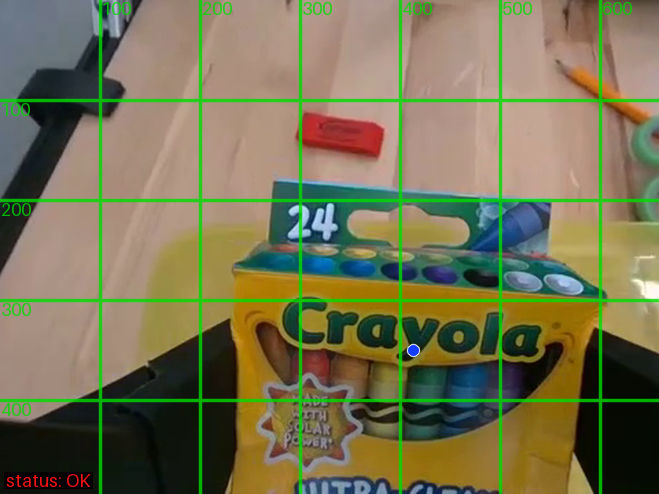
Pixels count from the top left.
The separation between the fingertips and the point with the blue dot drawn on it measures 2.2 cm.
